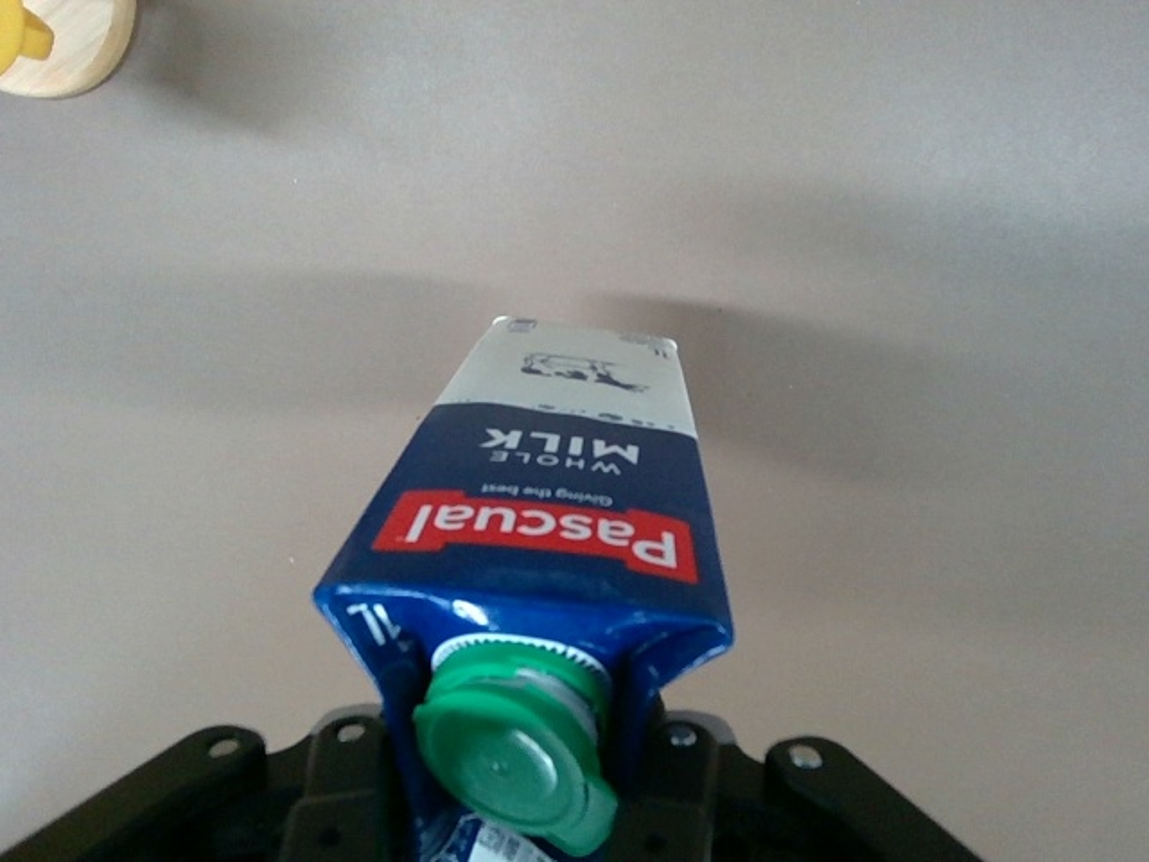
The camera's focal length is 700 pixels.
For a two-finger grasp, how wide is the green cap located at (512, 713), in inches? 1.2 in
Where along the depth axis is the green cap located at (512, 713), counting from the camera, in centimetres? 10.6 cm
